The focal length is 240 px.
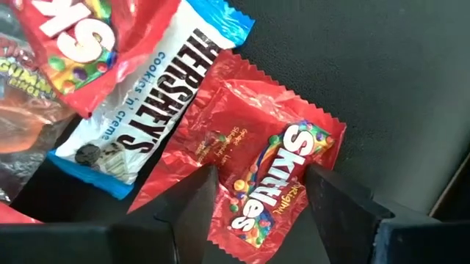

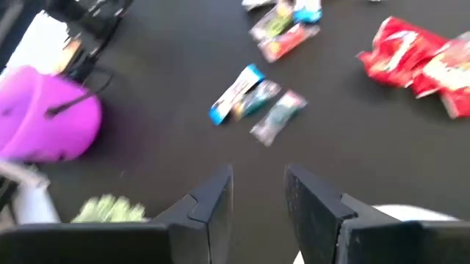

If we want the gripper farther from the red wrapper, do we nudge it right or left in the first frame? right
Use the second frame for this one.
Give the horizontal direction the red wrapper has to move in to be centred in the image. left
